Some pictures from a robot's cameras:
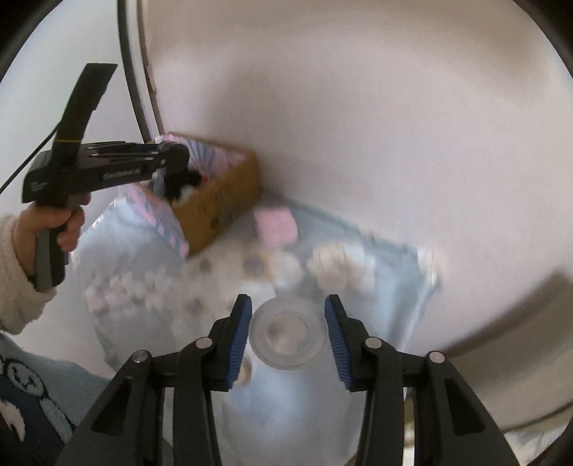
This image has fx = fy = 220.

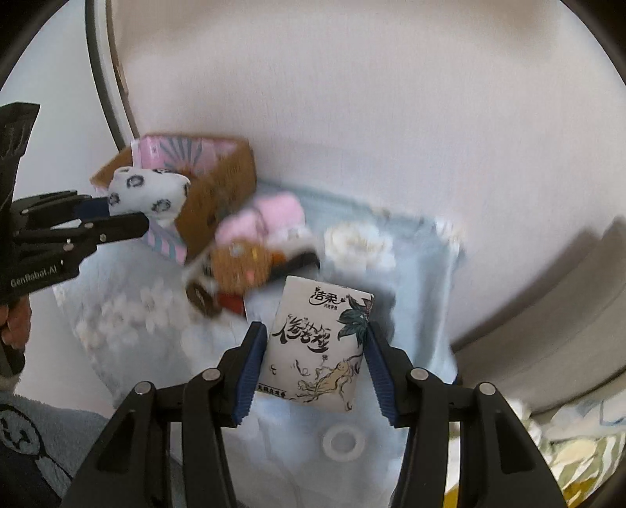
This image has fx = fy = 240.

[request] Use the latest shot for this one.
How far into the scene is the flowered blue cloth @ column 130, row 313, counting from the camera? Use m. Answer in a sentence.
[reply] It's roughly 0.267 meters from the lens.
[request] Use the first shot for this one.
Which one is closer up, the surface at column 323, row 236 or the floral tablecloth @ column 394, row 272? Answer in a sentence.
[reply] The floral tablecloth @ column 394, row 272 is in front.
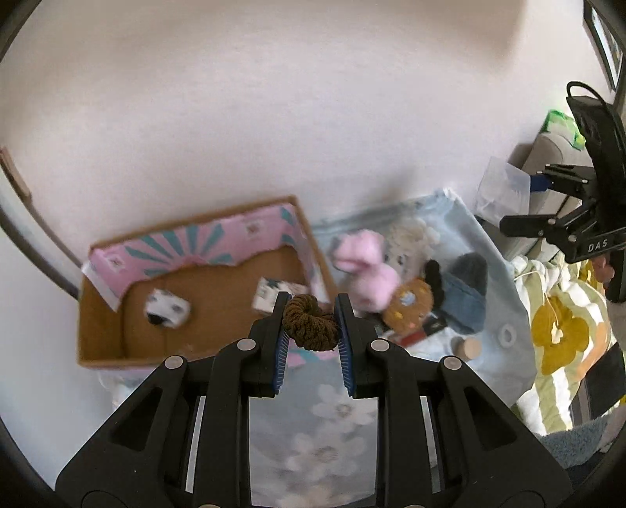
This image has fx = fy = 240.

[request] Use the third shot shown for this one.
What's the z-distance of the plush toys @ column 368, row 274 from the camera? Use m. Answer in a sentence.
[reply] I'd say 0.300 meters.
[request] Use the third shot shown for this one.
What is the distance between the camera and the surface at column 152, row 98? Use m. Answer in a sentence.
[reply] The surface at column 152, row 98 sits about 0.148 meters away.
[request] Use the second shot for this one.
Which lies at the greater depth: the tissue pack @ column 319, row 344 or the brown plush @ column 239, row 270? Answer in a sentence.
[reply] The farther one is the brown plush.
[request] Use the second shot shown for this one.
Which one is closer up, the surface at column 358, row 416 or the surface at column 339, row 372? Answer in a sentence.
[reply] The surface at column 339, row 372 is nearer.
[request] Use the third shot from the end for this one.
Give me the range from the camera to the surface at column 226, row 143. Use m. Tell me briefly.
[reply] 0.362 meters, roughly.
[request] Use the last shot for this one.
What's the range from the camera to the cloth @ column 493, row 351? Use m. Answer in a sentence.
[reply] I'd estimate 0.279 meters.
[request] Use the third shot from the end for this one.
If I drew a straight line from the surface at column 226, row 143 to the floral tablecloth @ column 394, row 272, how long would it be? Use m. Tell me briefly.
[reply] Estimated: 0.350 meters.
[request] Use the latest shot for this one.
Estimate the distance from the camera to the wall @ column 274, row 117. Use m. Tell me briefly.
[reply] Approximately 0.210 meters.
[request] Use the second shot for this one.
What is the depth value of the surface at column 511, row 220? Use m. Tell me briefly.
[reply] Looks like 0.235 meters.
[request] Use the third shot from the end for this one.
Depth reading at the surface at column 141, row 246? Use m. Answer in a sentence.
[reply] It's about 0.329 meters away.
